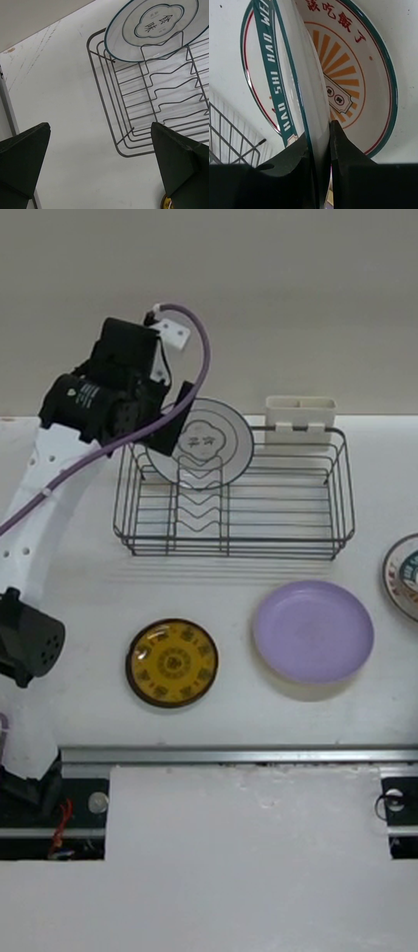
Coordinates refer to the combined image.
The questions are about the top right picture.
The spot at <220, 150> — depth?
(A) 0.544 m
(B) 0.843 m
A

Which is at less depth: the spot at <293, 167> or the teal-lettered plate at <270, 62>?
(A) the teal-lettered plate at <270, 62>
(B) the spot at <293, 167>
B

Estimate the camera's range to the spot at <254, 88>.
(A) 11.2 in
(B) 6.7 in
A

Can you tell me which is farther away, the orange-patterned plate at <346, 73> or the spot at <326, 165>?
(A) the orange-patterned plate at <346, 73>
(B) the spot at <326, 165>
A

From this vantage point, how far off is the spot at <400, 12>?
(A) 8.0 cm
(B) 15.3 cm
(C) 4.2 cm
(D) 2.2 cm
B

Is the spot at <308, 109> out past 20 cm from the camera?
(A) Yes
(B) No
B

